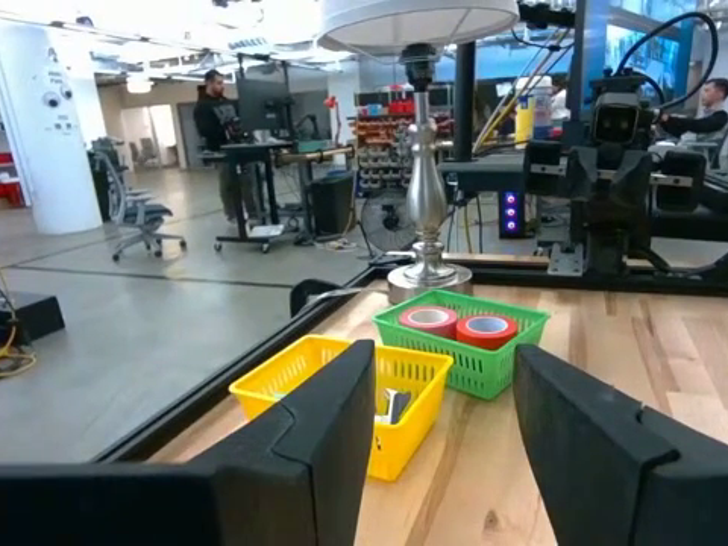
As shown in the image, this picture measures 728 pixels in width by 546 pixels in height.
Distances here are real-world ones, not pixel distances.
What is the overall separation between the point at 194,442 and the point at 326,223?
11.947 ft

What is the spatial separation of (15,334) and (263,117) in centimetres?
219.0

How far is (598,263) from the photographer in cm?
69.2

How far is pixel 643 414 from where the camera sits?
0.226 feet

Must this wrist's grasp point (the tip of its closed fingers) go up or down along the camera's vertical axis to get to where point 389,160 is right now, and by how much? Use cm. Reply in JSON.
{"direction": "up", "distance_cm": 89.9}

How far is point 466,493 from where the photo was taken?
340mm

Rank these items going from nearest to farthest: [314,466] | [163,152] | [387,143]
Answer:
1. [314,466]
2. [387,143]
3. [163,152]

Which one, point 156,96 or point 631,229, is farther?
point 156,96

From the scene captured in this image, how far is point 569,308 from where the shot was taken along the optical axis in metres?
0.645

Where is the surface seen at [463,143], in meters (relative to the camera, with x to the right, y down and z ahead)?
(0.251, -0.327, 1.229)

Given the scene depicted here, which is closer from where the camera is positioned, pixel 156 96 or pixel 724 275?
pixel 724 275

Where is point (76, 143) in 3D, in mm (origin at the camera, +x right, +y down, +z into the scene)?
(-2482, -1123, 4430)

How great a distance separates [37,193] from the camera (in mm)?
4370

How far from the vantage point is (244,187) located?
13.360ft

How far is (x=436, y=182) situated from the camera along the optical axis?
2.217 ft

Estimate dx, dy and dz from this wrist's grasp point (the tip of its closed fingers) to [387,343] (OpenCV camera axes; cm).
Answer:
(0.7, 5.5, 41.5)

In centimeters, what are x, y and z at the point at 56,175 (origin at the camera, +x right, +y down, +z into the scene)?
(-263.7, -84.1, 441.1)

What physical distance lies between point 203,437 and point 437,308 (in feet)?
0.885

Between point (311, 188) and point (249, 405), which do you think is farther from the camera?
point (311, 188)

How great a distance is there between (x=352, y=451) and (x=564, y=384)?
3.8 centimetres

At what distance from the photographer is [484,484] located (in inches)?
13.58

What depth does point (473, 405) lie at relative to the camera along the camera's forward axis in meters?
0.437

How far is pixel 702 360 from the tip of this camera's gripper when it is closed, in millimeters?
508

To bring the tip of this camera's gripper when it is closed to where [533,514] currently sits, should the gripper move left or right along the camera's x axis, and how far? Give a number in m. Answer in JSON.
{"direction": "right", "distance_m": 0.093}

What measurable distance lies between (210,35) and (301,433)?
512.7 centimetres

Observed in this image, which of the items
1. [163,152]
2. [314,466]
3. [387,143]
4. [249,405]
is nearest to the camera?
[314,466]

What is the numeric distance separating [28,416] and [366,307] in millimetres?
1968
